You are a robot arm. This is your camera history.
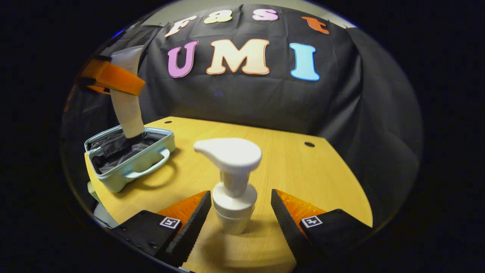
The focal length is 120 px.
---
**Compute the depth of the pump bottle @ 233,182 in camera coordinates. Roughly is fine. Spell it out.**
ten centimetres

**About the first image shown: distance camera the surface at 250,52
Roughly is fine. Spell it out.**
fifty-seven centimetres

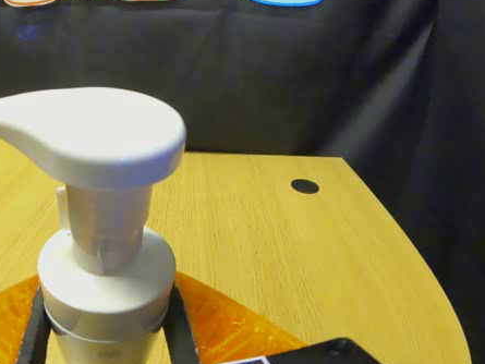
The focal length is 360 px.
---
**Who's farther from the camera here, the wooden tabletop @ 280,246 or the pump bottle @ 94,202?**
the wooden tabletop

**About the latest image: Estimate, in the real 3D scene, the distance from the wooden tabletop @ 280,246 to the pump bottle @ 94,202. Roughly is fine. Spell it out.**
forty-eight centimetres

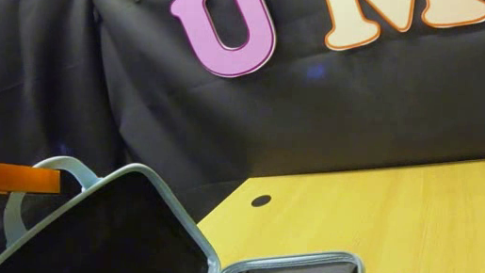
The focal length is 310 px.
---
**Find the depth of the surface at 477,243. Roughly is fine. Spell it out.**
thirty-four centimetres

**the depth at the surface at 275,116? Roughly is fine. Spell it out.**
seventy-nine centimetres

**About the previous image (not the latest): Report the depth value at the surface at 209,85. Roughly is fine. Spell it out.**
seventy-three centimetres

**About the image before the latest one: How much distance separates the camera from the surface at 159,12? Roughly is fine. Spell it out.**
sixty-two centimetres

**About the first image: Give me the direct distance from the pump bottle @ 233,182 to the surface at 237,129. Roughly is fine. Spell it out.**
sixty centimetres

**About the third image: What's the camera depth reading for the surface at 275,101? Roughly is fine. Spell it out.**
seventy-eight centimetres

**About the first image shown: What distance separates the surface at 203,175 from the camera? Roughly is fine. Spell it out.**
thirty-two centimetres

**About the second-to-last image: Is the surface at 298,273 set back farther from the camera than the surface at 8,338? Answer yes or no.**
yes

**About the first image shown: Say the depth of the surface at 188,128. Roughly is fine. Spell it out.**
sixty-six centimetres

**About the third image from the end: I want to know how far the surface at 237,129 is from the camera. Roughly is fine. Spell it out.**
sixty-nine centimetres

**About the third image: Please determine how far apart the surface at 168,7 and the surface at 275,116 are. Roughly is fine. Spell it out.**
fifty-one centimetres

